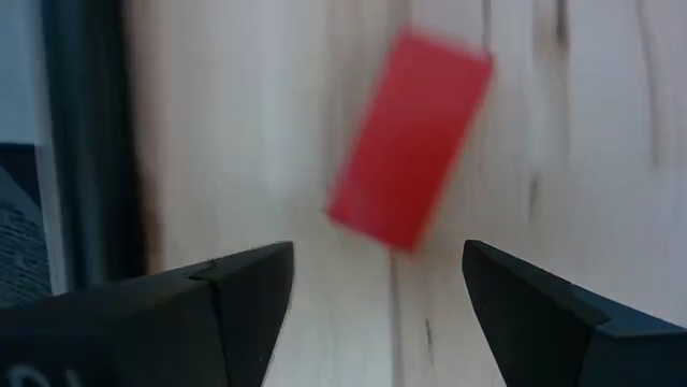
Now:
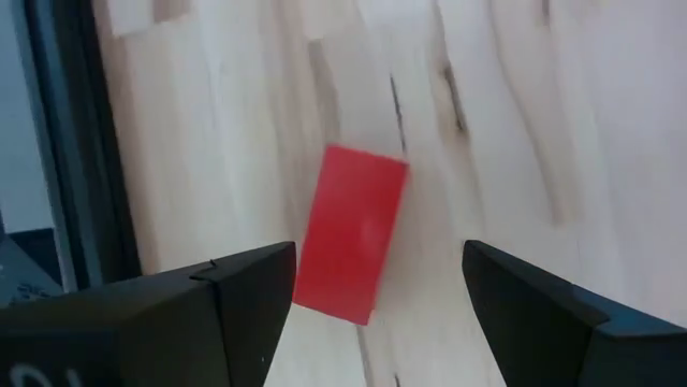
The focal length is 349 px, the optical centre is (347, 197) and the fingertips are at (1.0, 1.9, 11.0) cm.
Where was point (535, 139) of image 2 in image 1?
[651, 59]
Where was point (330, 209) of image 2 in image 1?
[387, 122]
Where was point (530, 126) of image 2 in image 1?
[649, 43]
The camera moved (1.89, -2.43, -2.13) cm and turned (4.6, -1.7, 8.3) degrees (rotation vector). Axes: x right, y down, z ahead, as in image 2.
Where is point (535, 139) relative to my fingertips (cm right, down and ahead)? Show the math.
In image 1: (651, 59)
Lens distortion: small
Corrected for the turn = (651, 59) rotated by (-4.6, 1.7, -8.3) degrees = (638, 45)
Shift in x = 638 - 535 = 103 px
Pixels from centre = 638 - 347 = 291 px
Depth = (focal length * move right - pixels from centre * move ahead) / shift = (349 * 1.89 - 291 * (-2.13)) / 103 = (659.61 - (-619.83)) / 103 = 1279.44 / 103 = 12.4 cm
Right of the camera = (x - centre x) * depth / focal length = (535 - 347) * 12.4 / 349 = 6.7 cm
Down from the camera = (y - centre y) * depth / focal length = (139 - 197) * 12.4 / 349 = -2.1 cm
From the fingertips = (right, down, depth) - fingertips = (6.7, -2.1, 12.4) - (1.0, 1.9, 11.0) = (5.7, -4.0, 1.4) cm
Between the fingers? no
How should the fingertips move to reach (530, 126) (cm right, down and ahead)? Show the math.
In image 1: (649, 43)
Lens distortion: small
Corrected for the turn = (649, 43) rotated by (-4.6, 1.7, -8.3) degrees = (633, 30)
Shift in x = 633 - 530 = 103 px
Pixels from centre = 633 - 347 = 286 px
Depth = (focal length * move right - pixels from centre * move ahead) / shift = (349 * 1.89 - 286 * (-2.13)) / 103 = (659.61 - (-609.18)) / 103 = 1268.79 / 103 = 12.3 cm
Right of the camera = (x - centre x) * depth / focal length = (530 - 347) * 12.3 / 349 = 6.4 cm
Down from the camera = (y - centre y) * depth / focal length = (126 - 197) * 12.3 / 349 = -2.5 cm
From the fingertips = (right, down, depth) - fingertips = (6.4, -2.5, 12.3) - (1.0, 1.9, 11.0) = (5.4, -4.4, 1.3) cm
Between the fingers? no
